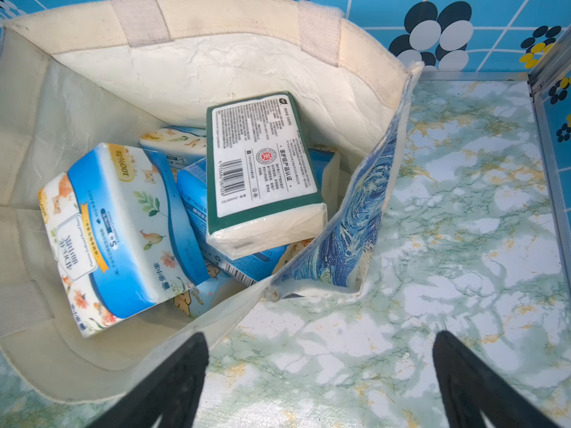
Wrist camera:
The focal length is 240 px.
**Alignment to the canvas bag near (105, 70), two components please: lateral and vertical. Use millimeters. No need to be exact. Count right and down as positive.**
(-204, -97)

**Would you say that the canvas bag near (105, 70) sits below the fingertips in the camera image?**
no

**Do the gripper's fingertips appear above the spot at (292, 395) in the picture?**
yes

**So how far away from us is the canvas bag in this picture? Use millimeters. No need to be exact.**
229

